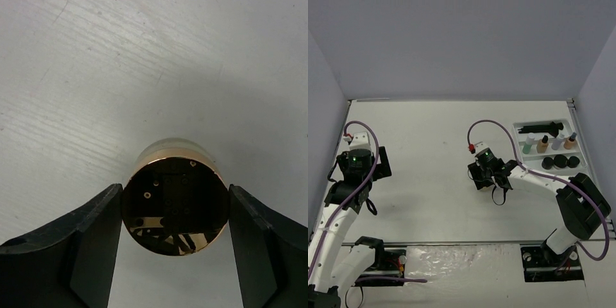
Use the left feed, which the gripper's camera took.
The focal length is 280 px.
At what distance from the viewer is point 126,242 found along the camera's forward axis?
0.638ft

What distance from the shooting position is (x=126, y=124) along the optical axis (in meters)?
0.175

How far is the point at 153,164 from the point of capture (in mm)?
138

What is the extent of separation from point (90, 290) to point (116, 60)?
0.124 m

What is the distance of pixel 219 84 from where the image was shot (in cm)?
16.7

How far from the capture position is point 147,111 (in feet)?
0.566

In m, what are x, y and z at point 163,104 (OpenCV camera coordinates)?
(0.006, -0.031, 0.171)

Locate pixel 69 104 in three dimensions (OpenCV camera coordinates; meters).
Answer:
(-0.051, -0.030, 0.174)

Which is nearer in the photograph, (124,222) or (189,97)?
(124,222)

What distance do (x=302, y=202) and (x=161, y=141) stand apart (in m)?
0.105

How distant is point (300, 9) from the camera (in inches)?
6.08

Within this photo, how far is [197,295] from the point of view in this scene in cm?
20.3

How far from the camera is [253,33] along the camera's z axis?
0.521 ft

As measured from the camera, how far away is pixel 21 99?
0.572ft

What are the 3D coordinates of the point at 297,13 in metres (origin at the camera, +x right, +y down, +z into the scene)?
(0.084, -0.083, 0.155)

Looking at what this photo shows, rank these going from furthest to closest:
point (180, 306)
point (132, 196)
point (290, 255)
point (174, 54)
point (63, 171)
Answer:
1. point (180, 306)
2. point (63, 171)
3. point (174, 54)
4. point (132, 196)
5. point (290, 255)

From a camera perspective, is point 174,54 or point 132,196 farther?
point 174,54

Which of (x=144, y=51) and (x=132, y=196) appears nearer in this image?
(x=132, y=196)

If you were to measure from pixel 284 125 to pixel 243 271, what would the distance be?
10.2 centimetres

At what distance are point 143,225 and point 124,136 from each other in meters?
0.060

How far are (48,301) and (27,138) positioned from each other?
13.3 cm

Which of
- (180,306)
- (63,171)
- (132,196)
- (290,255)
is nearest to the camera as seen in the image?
(290,255)

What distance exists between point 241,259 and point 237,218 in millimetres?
17
